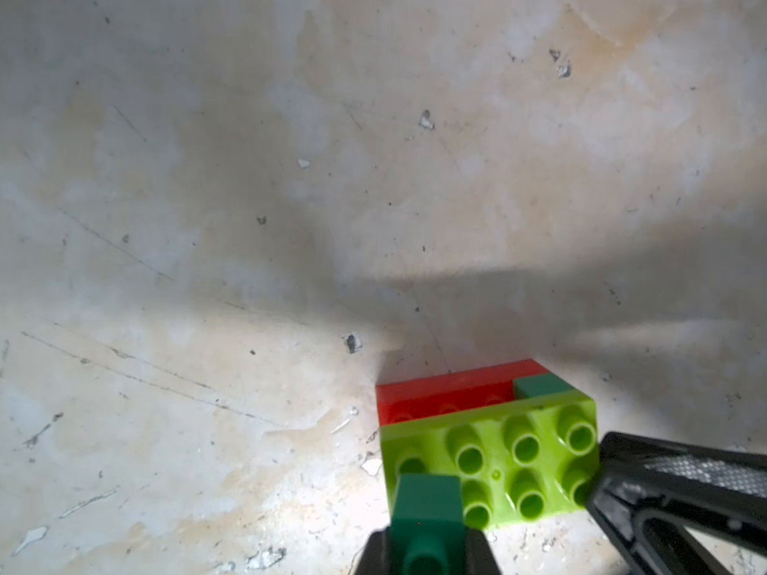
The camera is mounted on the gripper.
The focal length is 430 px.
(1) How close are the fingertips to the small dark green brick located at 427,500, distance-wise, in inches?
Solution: about 0.5 in
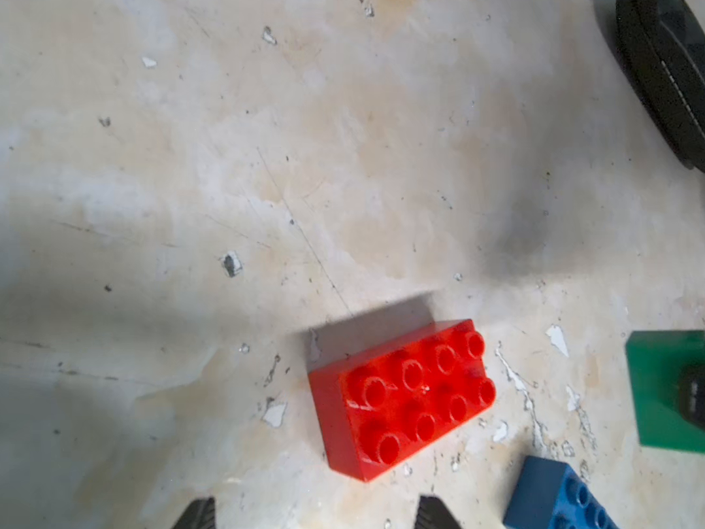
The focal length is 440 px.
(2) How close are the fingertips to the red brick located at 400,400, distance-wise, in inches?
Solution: about 2.0 in
